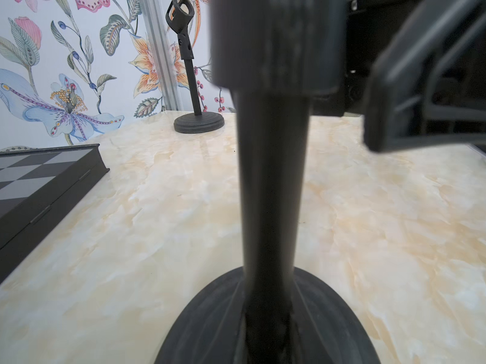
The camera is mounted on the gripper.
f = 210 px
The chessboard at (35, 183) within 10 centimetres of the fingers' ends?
No
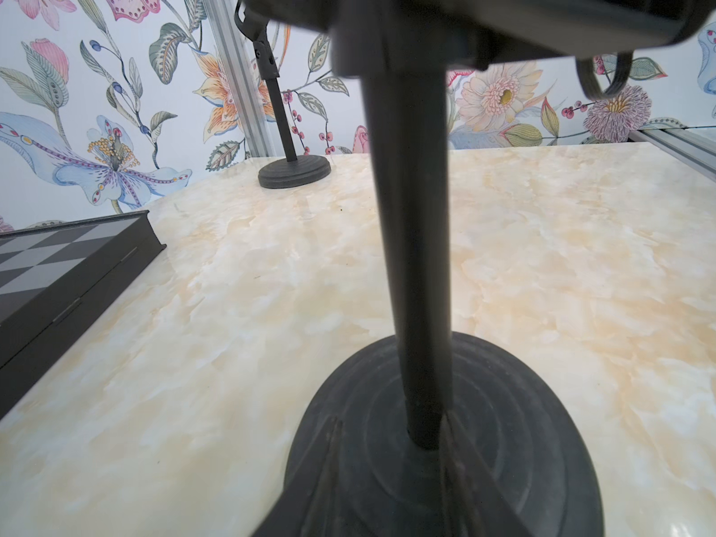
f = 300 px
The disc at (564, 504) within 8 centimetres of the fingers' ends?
Yes
